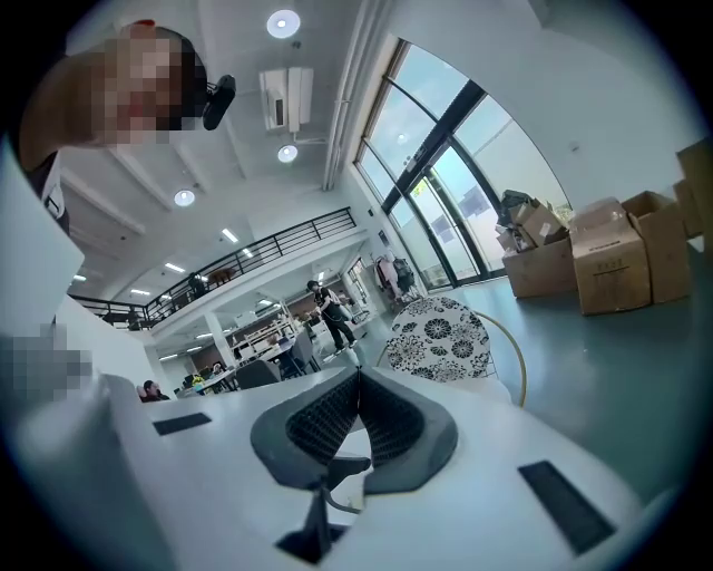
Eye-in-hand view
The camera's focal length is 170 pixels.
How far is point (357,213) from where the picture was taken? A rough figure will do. Around 5.2 m
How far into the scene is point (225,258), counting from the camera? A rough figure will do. Around 4.3 m
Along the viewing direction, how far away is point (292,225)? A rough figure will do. Around 5.0 m
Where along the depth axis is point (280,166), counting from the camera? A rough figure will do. Around 4.8 m
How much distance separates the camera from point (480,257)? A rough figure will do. Around 2.7 m
